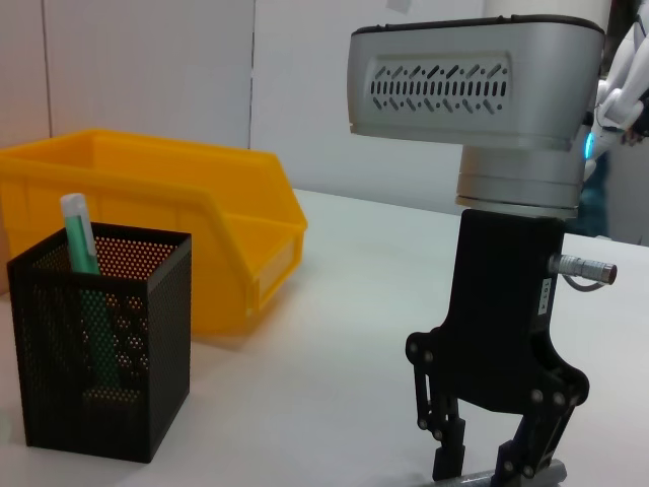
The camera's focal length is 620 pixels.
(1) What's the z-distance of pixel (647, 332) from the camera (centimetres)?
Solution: Somewhere near 54.9 centimetres.
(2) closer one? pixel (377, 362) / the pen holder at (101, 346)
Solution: The pen holder at (101, 346) is nearer the lens.
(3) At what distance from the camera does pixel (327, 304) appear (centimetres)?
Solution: Looks like 54.7 centimetres.
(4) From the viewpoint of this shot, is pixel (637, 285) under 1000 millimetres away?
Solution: Yes.
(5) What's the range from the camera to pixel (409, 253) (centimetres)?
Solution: The camera is 69.1 centimetres from pixel (409, 253).
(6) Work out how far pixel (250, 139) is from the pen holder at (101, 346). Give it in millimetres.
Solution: That's roughly 647 millimetres.
